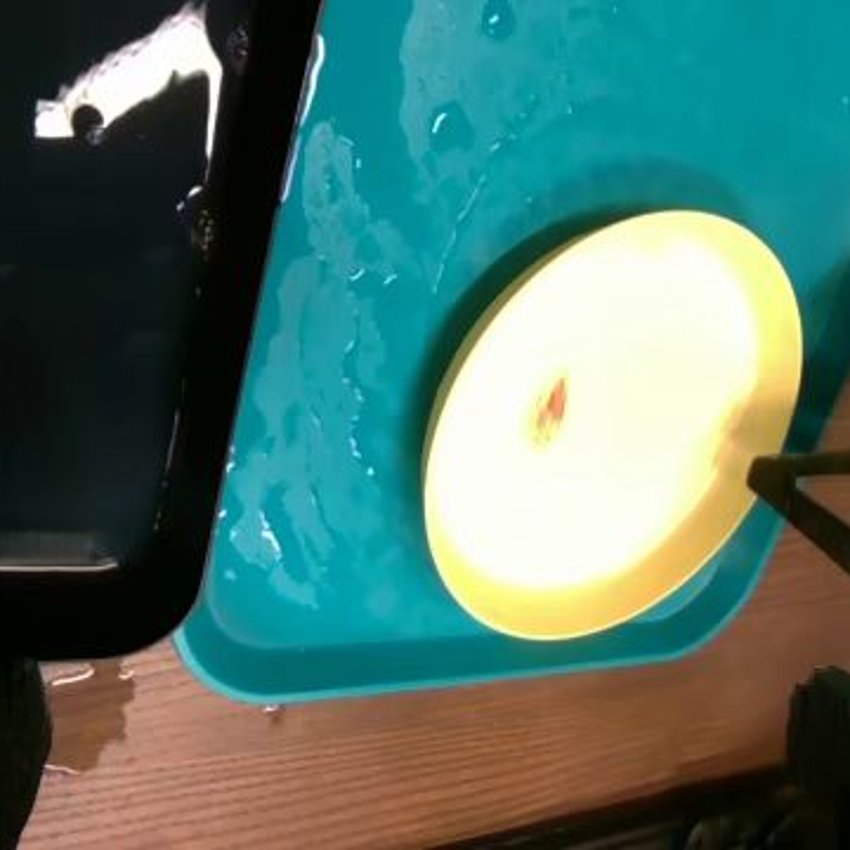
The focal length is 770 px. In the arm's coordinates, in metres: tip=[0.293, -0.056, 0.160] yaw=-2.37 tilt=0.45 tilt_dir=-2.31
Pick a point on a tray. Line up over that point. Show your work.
Tray: at (520, 121)
Going straight down, the gripper lands at: (178, 331)
Error right in the image ≈ 0.117 m
Error up in the image ≈ 0.058 m
Image right, in the arm's axes = (cos(yaw), sin(yaw)) = (cos(-2.37), sin(-2.37)) = (-0.717, -0.697)
Image up, in the arm's axes = (-sin(yaw), cos(yaw)) = (0.697, -0.717)
Move = error right · image right + error up · image up = 0.117 · (-0.717, -0.697) + 0.058 · (0.697, -0.717) = (-0.043, -0.123) m
Goal = tip + move = (0.293, -0.056) + (-0.043, -0.123) = (0.250, -0.179) m
Distance to move = √((-0.043)² + (-0.123)²) = 0.130 m
Lined up to begin with (within 0.02 m)? 0.130 ≥ 0.02, so no
